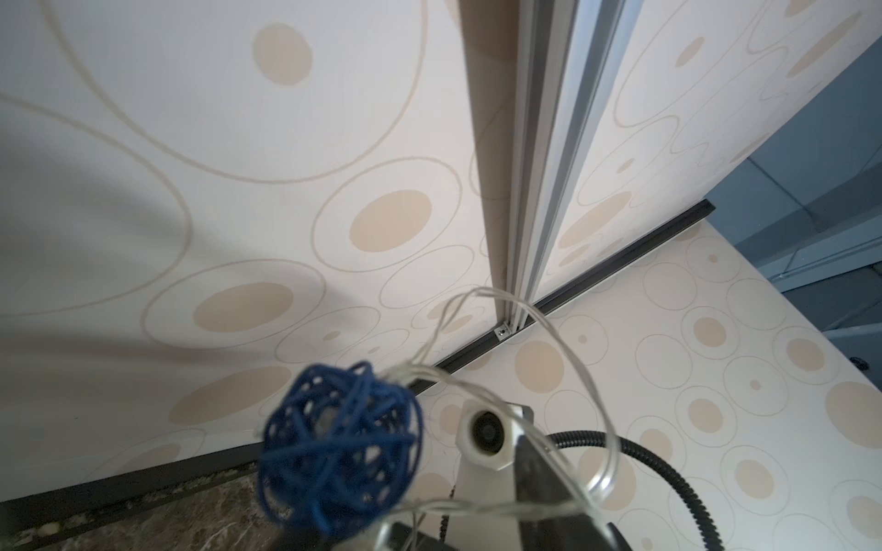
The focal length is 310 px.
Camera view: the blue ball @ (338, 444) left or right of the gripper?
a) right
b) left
b) left
